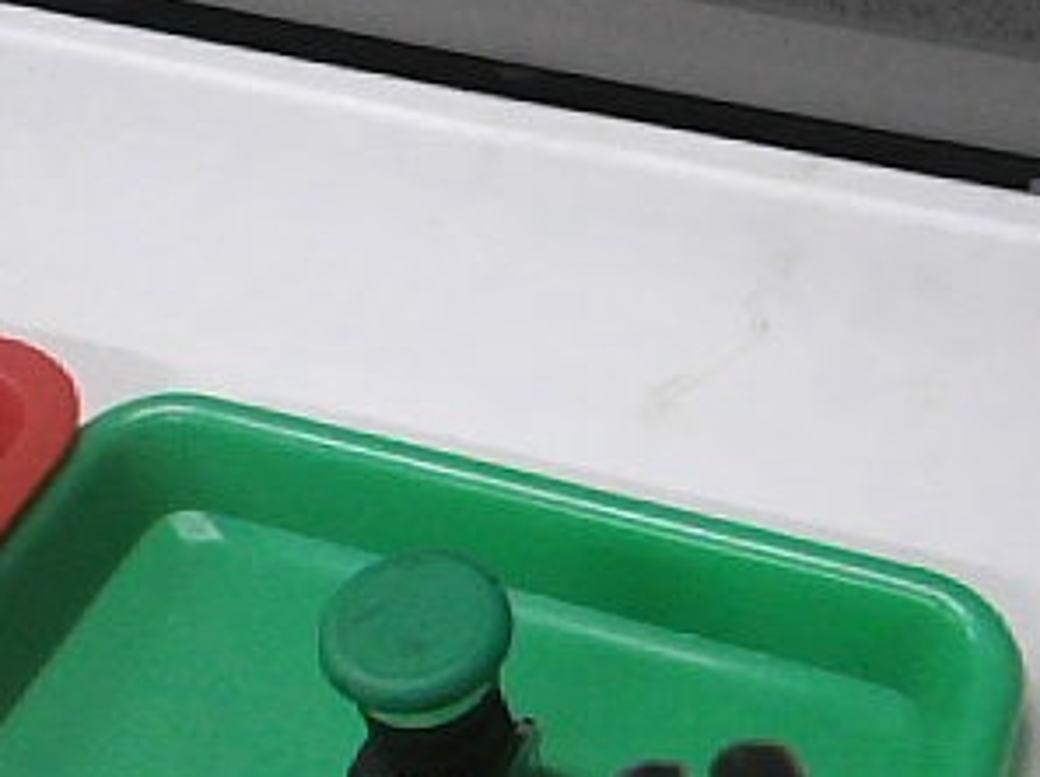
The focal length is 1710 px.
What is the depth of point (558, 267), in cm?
52.9
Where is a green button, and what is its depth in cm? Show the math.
Position in the image: (414, 635)
Edge pixels: (320, 637), (509, 637)
Size in pixels = 509 - 320 = 189 px
Real size ≈ 3.7 cm
Distance = focal length · real size / size in pixels = 1710 · 3.7 / 189 = 33.5 cm
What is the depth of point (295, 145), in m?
0.574
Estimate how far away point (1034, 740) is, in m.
0.406
